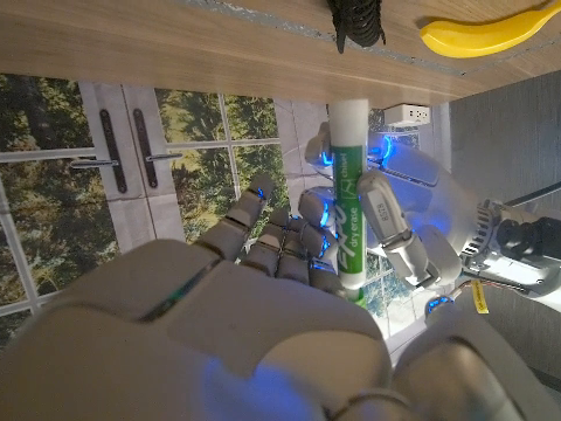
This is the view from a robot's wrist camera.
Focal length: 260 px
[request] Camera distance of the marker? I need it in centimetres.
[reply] 12.5
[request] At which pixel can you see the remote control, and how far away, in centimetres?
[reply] Not in this picture.
